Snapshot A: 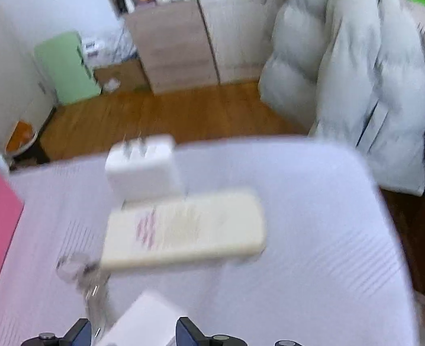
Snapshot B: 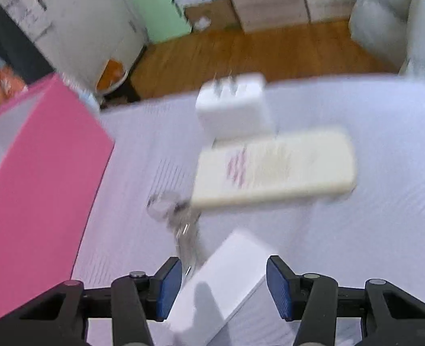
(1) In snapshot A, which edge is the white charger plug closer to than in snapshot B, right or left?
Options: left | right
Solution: left
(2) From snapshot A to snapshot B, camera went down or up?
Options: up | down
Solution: down
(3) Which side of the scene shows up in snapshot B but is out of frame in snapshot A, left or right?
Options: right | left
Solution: left
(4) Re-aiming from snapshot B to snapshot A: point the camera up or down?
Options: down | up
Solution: up
